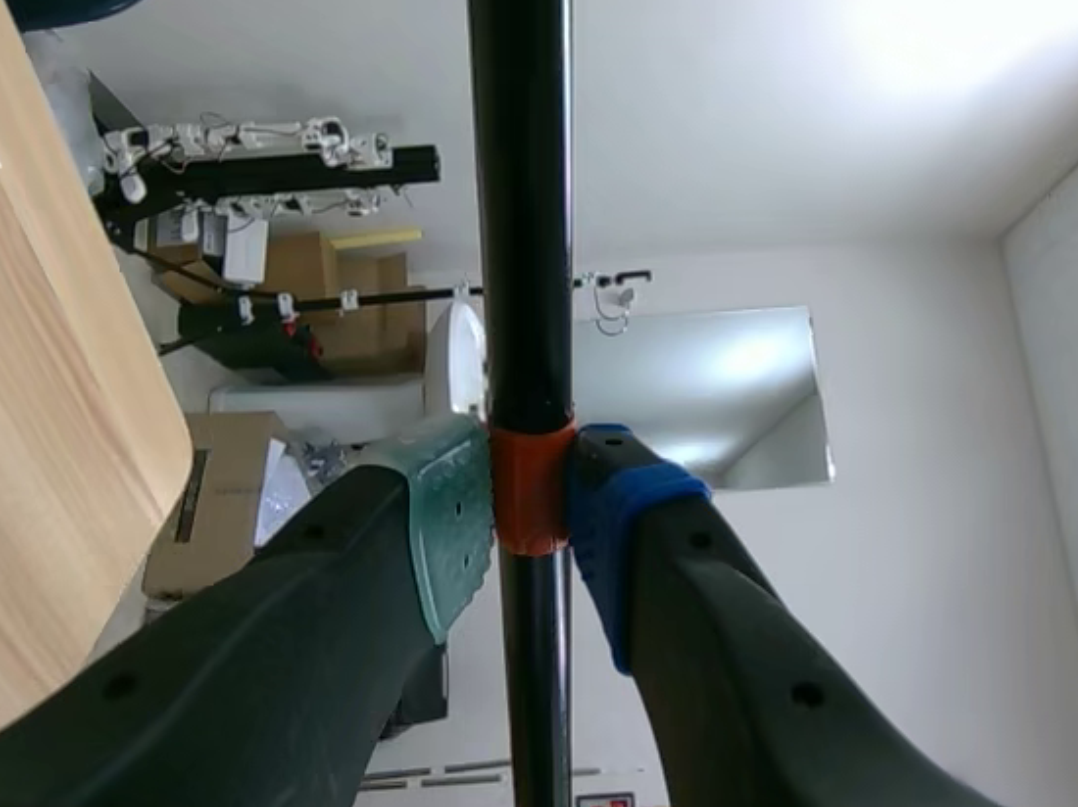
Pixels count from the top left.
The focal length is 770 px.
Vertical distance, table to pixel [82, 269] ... 0 millimetres
